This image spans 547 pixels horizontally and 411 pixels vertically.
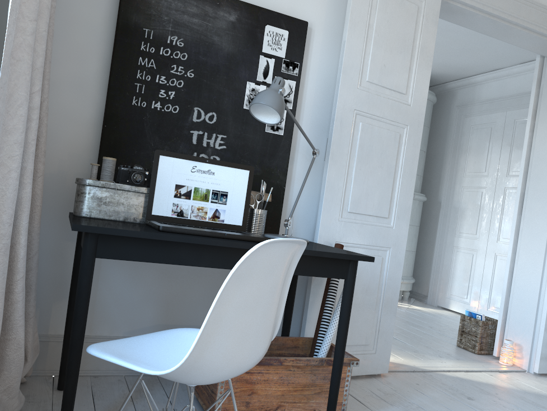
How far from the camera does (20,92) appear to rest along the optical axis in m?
1.48

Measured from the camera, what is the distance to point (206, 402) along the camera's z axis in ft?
6.81

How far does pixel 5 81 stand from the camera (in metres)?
1.38

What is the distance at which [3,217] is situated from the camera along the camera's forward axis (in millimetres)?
1475

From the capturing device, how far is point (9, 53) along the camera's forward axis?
1383mm

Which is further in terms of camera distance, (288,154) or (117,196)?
(288,154)

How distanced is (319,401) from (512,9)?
2739mm

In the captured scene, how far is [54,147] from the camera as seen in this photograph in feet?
7.39

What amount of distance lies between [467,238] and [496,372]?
2.58 m

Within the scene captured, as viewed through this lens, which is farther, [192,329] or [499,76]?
[499,76]

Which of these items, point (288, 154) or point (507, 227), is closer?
point (288, 154)

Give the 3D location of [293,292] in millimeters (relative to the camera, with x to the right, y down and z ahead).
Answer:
(103, 442, 2520)

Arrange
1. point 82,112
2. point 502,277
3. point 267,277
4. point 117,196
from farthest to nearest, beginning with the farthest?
1. point 502,277
2. point 82,112
3. point 117,196
4. point 267,277

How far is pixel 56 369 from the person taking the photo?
2.28 m

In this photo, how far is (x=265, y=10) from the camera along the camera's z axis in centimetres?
256

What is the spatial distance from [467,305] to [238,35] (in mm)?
4391

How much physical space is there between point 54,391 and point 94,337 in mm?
312

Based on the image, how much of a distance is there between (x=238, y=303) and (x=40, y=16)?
110cm

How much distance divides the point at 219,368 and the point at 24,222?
2.69 feet

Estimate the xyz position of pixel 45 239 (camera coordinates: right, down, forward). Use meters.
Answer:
(-1.04, 0.15, 2.25)

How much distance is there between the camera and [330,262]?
6.60ft

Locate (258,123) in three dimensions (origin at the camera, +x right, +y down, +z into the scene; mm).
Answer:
(-78, -425, 2573)

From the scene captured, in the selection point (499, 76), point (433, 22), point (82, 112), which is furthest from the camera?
point (499, 76)
